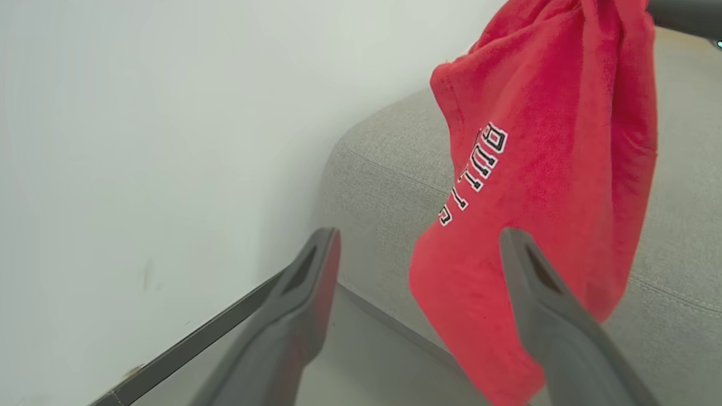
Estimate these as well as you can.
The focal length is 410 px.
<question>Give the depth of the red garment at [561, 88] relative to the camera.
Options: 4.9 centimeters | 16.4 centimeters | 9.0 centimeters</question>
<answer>16.4 centimeters</answer>
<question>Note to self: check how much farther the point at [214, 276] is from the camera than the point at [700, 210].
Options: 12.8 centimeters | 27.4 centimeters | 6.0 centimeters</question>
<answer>27.4 centimeters</answer>
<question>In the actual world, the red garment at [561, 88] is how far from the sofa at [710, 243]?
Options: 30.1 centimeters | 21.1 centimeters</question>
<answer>30.1 centimeters</answer>
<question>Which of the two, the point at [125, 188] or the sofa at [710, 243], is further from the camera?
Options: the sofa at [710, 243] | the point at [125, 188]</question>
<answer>the point at [125, 188]</answer>
